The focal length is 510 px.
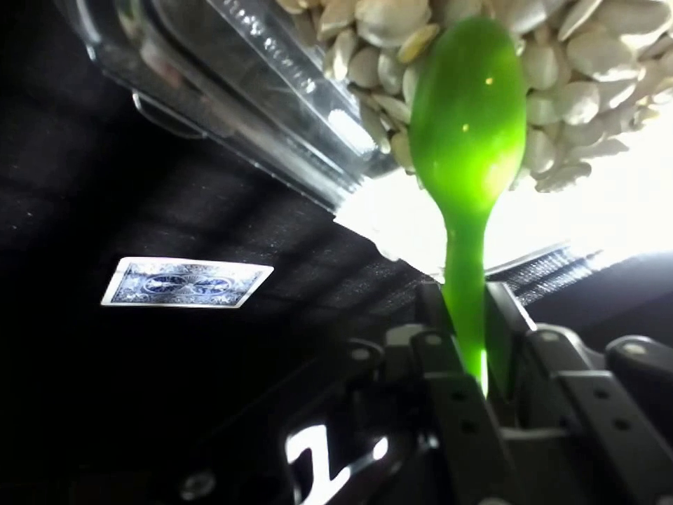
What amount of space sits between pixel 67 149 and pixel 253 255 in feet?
0.41

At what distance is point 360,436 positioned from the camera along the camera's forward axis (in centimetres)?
12.1

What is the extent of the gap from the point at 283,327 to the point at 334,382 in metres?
0.33

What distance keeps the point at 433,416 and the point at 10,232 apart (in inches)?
9.23

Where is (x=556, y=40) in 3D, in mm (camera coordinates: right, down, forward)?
(66, -63, 150)

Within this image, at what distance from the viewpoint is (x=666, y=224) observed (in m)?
0.40

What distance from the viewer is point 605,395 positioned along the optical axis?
0.09 m

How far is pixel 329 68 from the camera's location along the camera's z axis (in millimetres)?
146

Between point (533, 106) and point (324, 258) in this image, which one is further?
point (324, 258)

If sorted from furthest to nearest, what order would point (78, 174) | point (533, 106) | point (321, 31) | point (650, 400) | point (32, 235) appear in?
1. point (32, 235)
2. point (78, 174)
3. point (533, 106)
4. point (321, 31)
5. point (650, 400)

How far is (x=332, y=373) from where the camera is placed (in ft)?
0.37

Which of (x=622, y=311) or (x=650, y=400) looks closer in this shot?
(x=650, y=400)

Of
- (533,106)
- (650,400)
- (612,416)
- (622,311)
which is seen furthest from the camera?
(622,311)

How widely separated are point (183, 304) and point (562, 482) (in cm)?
30.7

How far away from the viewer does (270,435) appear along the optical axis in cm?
9.3

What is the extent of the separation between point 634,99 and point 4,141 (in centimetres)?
22.3

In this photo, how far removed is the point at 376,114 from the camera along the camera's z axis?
16.5 centimetres

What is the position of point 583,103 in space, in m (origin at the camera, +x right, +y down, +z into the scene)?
(0.078, -0.047, 0.157)

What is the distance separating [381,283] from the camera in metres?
0.39

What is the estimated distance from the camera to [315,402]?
102 mm

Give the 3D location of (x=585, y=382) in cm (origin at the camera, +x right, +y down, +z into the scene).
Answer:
(4.9, 2.6, 9.8)

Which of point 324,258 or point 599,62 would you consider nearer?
point 599,62

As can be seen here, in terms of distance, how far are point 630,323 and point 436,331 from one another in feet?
2.00
